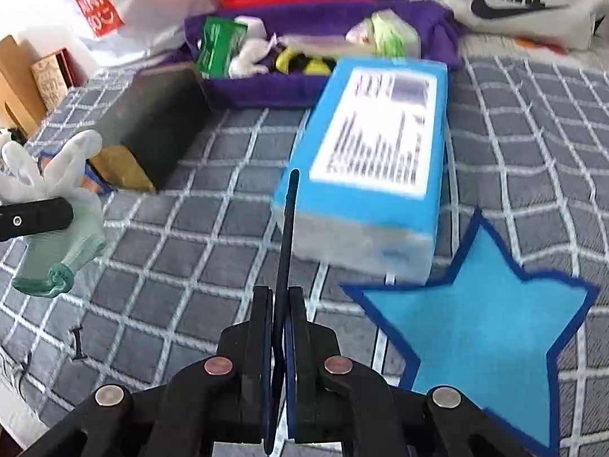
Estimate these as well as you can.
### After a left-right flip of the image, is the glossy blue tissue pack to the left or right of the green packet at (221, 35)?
Left.

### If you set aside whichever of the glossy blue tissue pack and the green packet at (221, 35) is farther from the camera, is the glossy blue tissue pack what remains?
Yes.

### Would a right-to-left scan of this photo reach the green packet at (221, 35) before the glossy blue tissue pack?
No.

